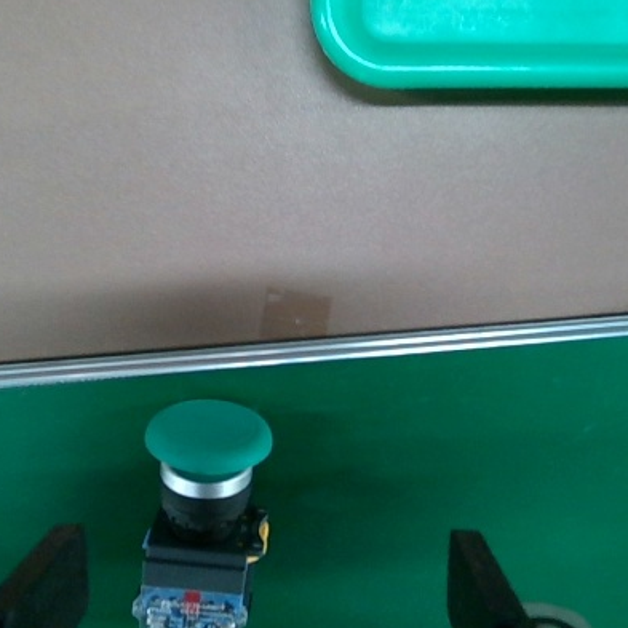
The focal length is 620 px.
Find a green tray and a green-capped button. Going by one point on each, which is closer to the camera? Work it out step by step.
Green tray: at (414, 10), depth ≈ 25.0 cm
Green-capped button: at (198, 437), depth ≈ 18.6 cm
Compare the depths: 18.6 < 25.0
Closer: green-capped button
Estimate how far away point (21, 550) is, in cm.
21.6
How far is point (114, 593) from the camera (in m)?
0.220
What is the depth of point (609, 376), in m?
0.212
